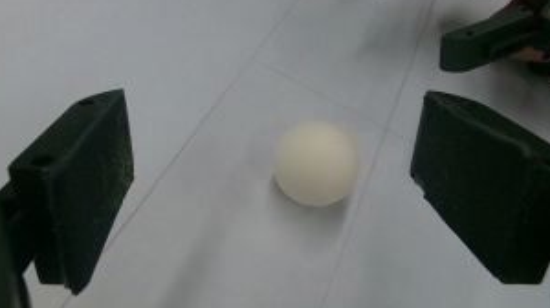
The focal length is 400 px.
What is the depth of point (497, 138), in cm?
8.1
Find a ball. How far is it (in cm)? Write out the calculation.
Location: (318, 162)
Endpoints: (274, 164), (360, 164)
Span in the image = 360 - 274 = 86 px
Real span: about 3.8 cm
Distance from the camera = focal length * real span / span in the image = 400 * 3.8 / 86 = 17.7 cm
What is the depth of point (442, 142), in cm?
9.8
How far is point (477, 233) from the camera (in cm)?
8.8
